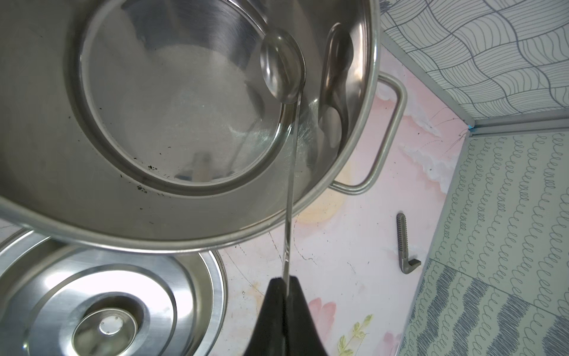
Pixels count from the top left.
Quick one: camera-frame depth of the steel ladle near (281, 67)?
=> 212mm
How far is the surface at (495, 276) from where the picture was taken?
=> 408mm
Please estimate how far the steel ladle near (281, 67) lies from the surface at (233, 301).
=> 307mm
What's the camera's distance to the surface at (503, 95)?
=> 414mm
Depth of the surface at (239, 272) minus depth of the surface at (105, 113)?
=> 74mm
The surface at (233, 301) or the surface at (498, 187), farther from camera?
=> the surface at (498, 187)
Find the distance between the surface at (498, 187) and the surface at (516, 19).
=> 328mm
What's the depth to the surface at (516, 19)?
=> 291mm
